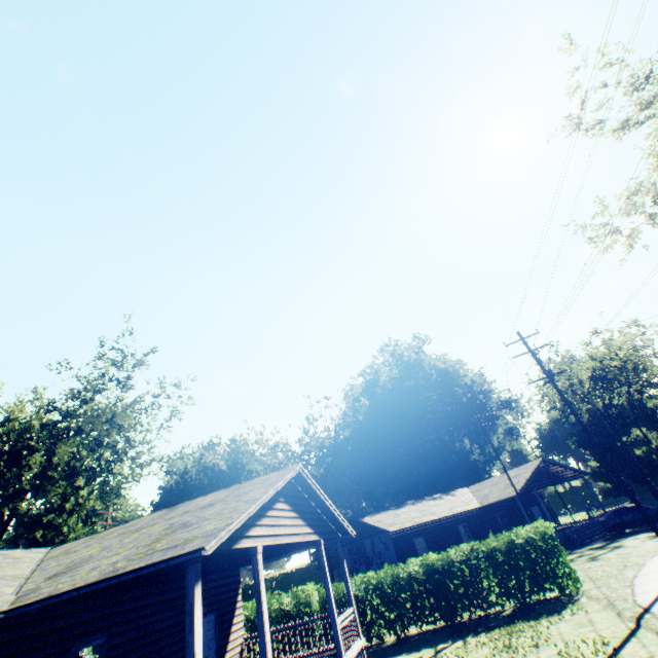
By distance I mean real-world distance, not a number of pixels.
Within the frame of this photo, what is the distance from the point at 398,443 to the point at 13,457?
145ft

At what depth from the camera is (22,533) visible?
32312mm

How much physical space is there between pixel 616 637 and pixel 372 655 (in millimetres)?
9676

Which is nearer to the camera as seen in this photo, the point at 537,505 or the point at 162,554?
the point at 162,554

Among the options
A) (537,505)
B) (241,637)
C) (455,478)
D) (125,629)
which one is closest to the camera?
(125,629)

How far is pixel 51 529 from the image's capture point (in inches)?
1332

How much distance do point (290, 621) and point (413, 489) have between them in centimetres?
2895

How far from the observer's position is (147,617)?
10219 millimetres

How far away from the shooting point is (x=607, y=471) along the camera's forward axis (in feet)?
159

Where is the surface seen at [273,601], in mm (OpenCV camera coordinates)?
(-2907, 14429, 17391)

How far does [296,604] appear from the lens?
16.9m

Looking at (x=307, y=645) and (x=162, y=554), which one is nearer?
(x=162, y=554)

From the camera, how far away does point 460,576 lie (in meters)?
15.6

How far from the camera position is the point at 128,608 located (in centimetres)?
976

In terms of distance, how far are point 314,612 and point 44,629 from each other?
1311cm

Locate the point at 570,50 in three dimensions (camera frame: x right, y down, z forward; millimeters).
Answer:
(10088, -11636, 13766)

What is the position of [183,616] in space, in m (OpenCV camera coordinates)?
(-5.06, 10.00, 11.45)

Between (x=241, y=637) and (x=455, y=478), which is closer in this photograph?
(x=241, y=637)

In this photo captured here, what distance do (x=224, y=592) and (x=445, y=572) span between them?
401 inches

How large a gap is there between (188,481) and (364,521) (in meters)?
36.4

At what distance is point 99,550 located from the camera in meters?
8.84

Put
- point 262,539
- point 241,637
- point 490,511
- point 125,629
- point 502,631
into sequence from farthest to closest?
point 490,511
point 241,637
point 502,631
point 125,629
point 262,539

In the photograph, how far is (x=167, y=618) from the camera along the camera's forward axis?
10.8 m
